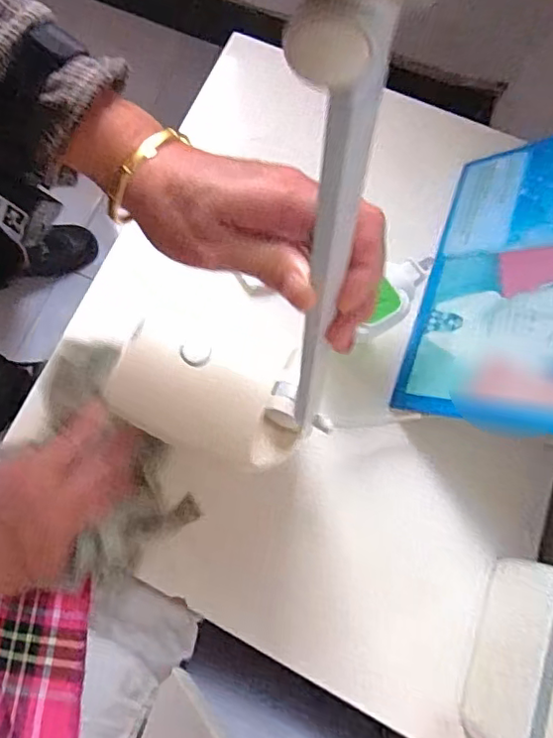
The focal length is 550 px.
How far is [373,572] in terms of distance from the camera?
48.7 cm

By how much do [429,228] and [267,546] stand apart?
0.368 m

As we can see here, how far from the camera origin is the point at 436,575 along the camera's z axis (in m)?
0.499

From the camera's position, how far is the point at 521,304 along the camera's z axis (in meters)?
0.447

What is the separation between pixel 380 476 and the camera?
499 millimetres

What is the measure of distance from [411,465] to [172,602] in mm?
212

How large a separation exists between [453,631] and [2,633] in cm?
31.9

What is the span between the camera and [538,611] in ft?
1.526

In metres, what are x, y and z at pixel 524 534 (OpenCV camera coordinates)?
(0.170, 0.106, 0.513)

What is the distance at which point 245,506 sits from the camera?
476 millimetres

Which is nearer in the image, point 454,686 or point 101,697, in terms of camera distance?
point 101,697

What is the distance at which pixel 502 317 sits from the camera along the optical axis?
0.456 meters

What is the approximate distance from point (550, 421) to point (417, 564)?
161mm

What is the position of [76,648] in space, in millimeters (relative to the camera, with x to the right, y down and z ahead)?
(-146, 181, 412)

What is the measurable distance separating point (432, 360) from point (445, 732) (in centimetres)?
24.4

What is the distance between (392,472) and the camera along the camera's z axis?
50.1 cm

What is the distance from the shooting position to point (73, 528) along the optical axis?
0.394 m

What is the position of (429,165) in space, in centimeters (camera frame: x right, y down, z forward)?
(14.6, -21.9, 58.2)

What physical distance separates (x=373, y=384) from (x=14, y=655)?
32.9 centimetres

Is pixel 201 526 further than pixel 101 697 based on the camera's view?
Yes
